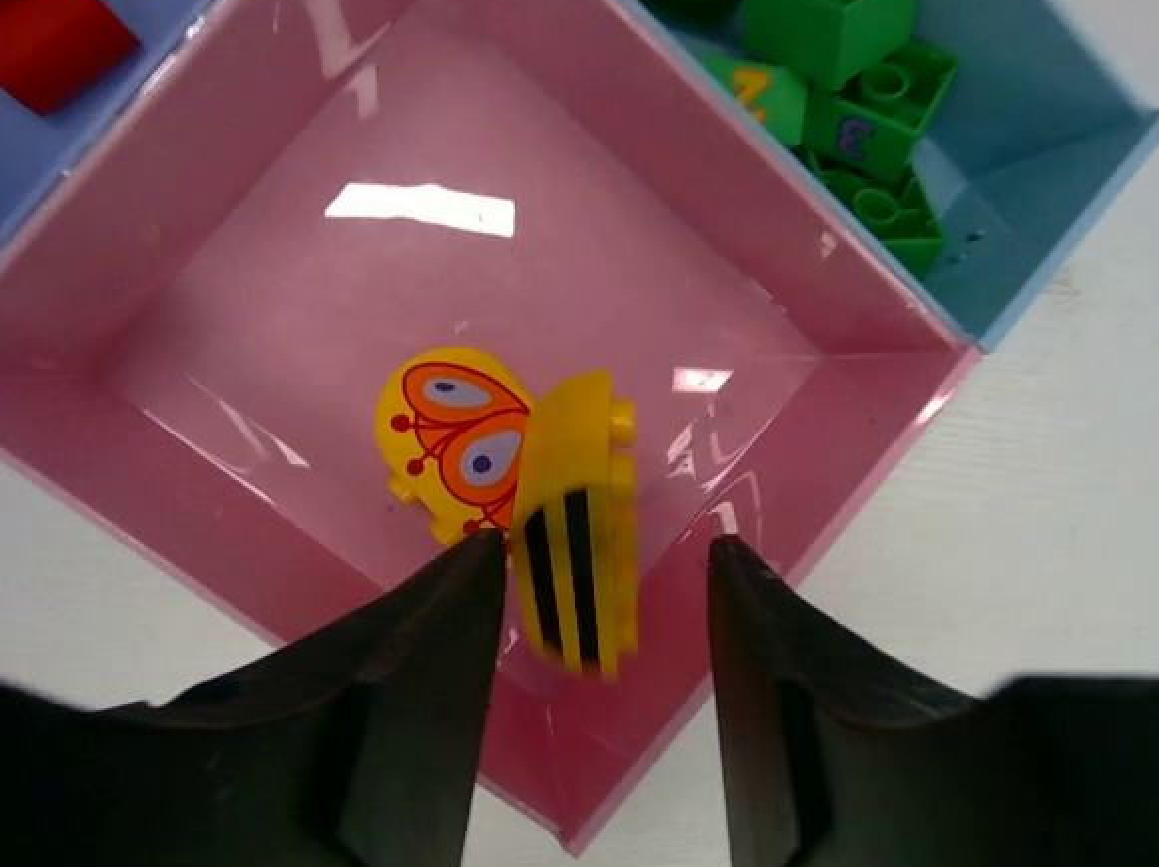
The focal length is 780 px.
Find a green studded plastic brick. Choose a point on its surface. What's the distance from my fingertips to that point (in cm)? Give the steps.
Where the fingertips would meet: at (601, 549), depth ≈ 14.9 cm
Green studded plastic brick: at (826, 24), depth ≈ 18.6 cm
Forward = object depth − fingertip depth = 18.6 − 14.9 = 3.7 cm
Right of the fingertips ≈ 5.3 cm
Down from the fingertips ≈ -12.2 cm
Straight-line distance = √(forward² + right² + down²) = √(3.7² + 5.3² + (-12.2)²) = 13.8 cm
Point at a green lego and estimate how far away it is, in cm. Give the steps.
Location: (866, 124)
Edges: (843, 161), (898, 50)
Size in the image = √((898 − 843)² + (161 − 50)²) = 124 px
Real size ≈ 3.2 cm
Distance from the camera = focal length × real size ÷ size in the image = 780 × 3.2 ÷ 124 = 20.1 cm
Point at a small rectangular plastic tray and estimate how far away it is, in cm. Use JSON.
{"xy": [384, 164], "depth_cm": 21.6}
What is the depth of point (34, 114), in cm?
19.8
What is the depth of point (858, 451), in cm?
18.7
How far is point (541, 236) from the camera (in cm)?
22.6
